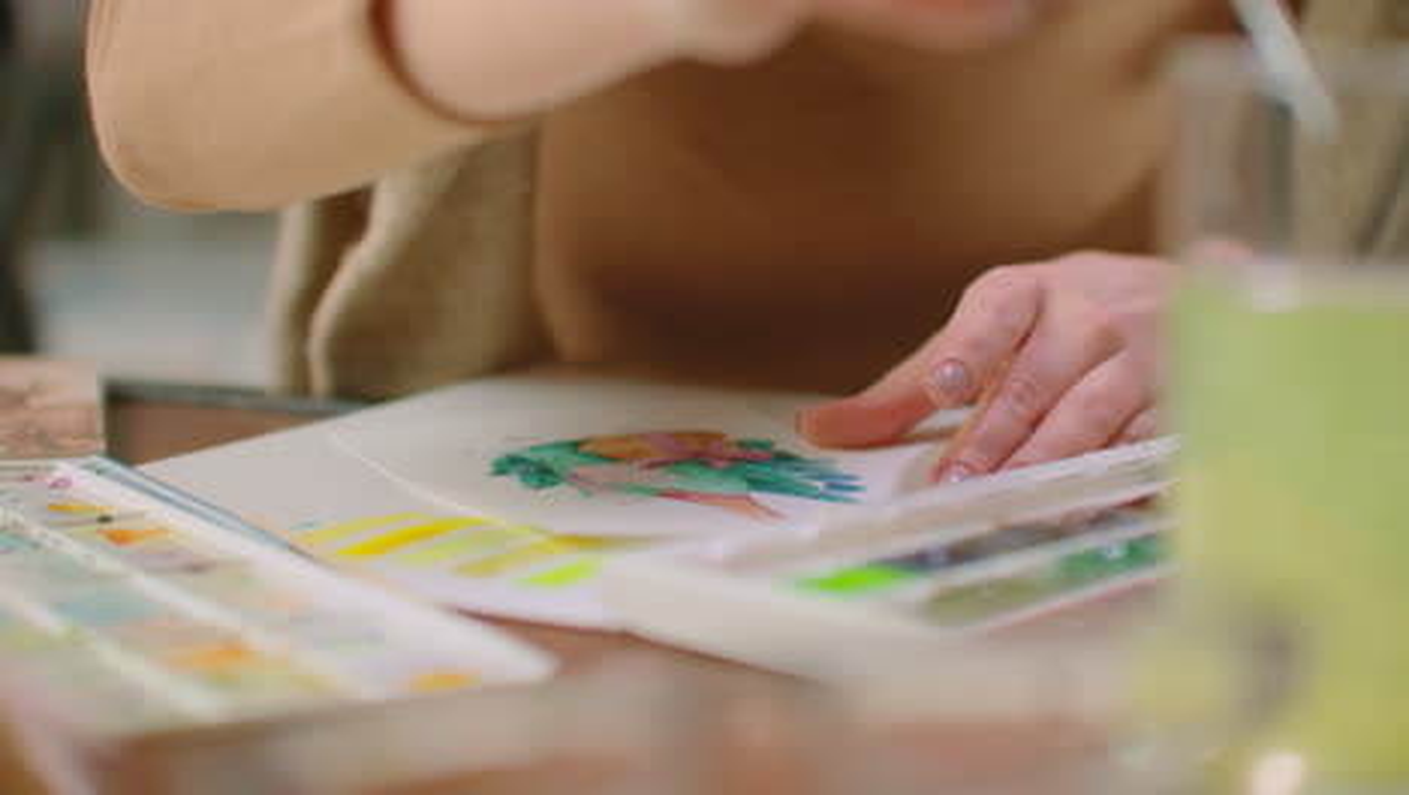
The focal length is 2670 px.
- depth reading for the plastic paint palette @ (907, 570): 32 inches
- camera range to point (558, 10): 34 inches
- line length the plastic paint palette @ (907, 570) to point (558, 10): 9 inches
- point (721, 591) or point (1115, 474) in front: point (721, 591)
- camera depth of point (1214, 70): 27 inches
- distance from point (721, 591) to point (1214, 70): 8 inches
